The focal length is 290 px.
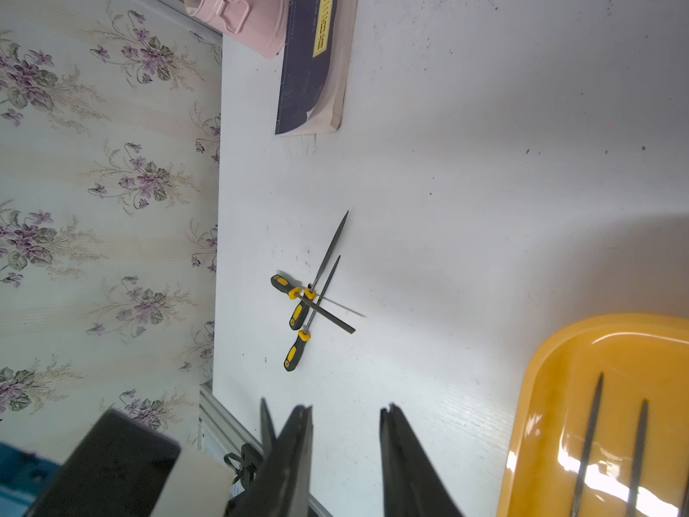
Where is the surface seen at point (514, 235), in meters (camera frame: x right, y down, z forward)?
(0.130, -0.017, 0.225)

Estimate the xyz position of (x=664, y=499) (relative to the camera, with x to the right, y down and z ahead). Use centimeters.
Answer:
(18.5, 13.0, 17.2)

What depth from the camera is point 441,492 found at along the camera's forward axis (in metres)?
0.062

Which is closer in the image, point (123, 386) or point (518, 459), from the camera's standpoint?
point (518, 459)

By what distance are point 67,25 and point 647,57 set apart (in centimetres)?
74.3

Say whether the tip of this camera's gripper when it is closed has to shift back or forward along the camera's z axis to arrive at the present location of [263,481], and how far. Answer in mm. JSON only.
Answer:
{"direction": "back", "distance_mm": 30}

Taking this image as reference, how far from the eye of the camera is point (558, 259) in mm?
207

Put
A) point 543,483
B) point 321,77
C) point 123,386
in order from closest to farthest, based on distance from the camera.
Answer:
1. point 543,483
2. point 321,77
3. point 123,386

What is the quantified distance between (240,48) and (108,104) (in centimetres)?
25.6

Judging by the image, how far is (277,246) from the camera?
437 mm

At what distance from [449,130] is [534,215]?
99 millimetres

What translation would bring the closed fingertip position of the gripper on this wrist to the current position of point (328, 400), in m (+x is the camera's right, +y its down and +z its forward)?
(-0.019, 0.115, 0.266)

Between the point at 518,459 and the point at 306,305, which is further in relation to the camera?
the point at 306,305

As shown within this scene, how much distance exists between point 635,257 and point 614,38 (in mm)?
131

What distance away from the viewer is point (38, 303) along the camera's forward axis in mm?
475

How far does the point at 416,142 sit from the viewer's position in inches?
11.06

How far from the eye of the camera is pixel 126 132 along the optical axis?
53.2 cm

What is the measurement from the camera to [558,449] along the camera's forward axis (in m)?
0.204

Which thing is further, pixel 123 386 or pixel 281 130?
pixel 123 386

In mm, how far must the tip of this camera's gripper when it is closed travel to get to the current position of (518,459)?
142

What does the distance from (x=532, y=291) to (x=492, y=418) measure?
0.331ft

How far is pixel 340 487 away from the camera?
347mm

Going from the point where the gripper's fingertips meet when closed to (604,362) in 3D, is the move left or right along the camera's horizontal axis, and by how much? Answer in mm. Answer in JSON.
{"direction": "right", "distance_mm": 168}

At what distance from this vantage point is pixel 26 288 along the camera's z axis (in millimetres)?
464

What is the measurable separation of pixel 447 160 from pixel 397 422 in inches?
9.02

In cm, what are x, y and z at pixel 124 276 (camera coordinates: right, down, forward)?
(-42.7, 3.3, 55.2)

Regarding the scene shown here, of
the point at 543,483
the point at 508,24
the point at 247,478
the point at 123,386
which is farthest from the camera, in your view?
the point at 123,386
